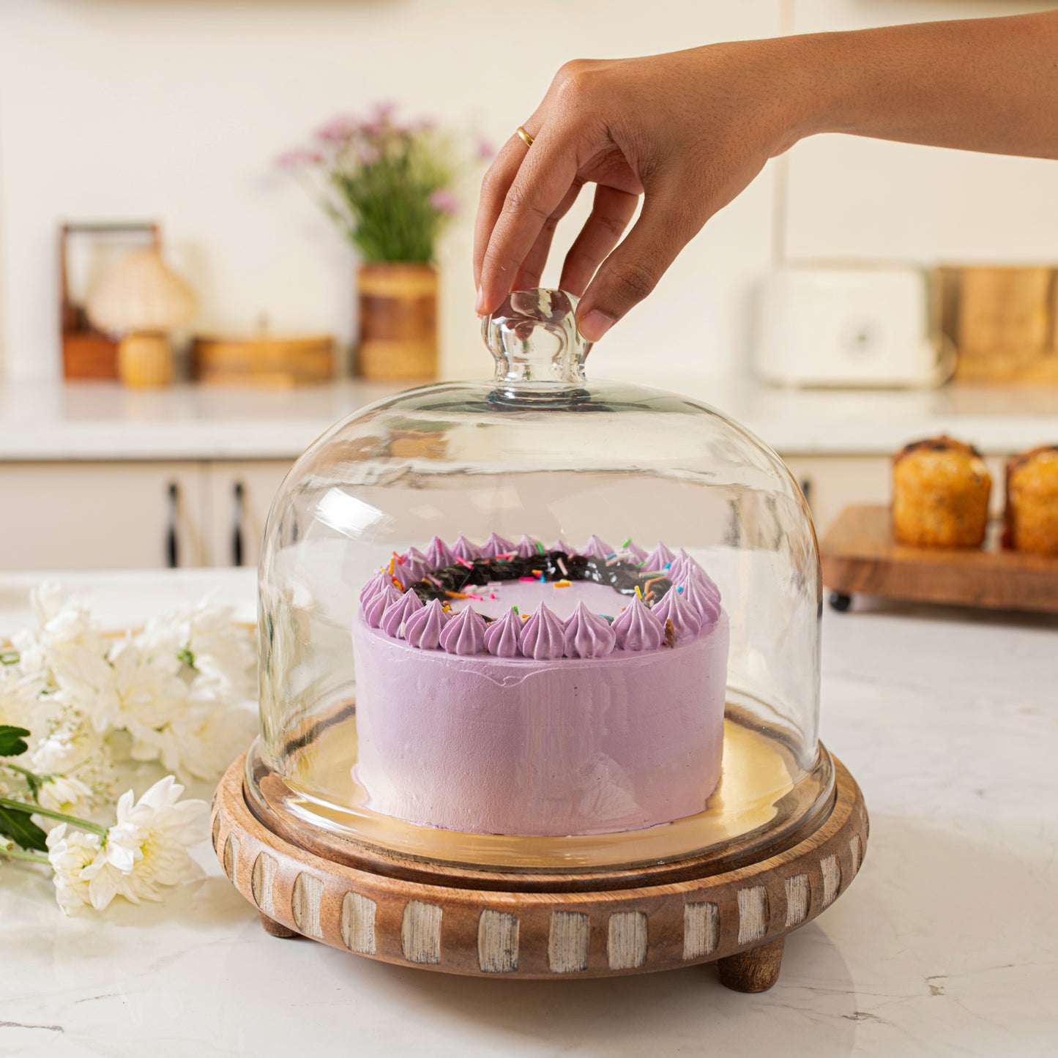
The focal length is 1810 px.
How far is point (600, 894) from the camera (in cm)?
76.5
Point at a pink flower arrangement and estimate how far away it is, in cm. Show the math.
Location: (382, 181)
Edges: (314, 137), (447, 221)
Apparent size = sqrt((447 - 314)^2 + (221 - 137)^2) = 157 px
Real size ≈ 21.1 cm
Distance from the camera = focal length * real size / apparent size = 1810 * 21.1 / 157 = 243.3 cm
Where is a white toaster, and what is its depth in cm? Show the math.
Location: (848, 328)
Edges: (756, 322), (934, 332)
Apparent size = sqrt((934 - 756)^2 + (332 - 322)^2) = 178 px
Real size ≈ 22.6 cm
Distance from the camera = focal length * real size / apparent size = 1810 * 22.6 / 178 = 229.8 cm
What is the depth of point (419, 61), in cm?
247.2
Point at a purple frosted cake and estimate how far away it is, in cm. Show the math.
Location: (539, 687)
Edges: (359, 690), (724, 687)
Apparent size = sqrt((724 - 359)^2 + (690 - 687)^2) = 365 px
Real size ≈ 16.7 cm
Distance from the camera = focal length * real size / apparent size = 1810 * 16.7 / 365 = 82.8 cm
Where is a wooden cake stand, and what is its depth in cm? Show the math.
Location: (544, 903)
Edges: (232, 881), (829, 903)
Apparent size = sqrt((829 - 232)^2 + (903 - 881)^2) = 597 px
Real size ≈ 25.5 cm
Distance from the camera = focal length * real size / apparent size = 1810 * 25.5 / 597 = 77.3 cm
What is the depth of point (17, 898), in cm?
86.2
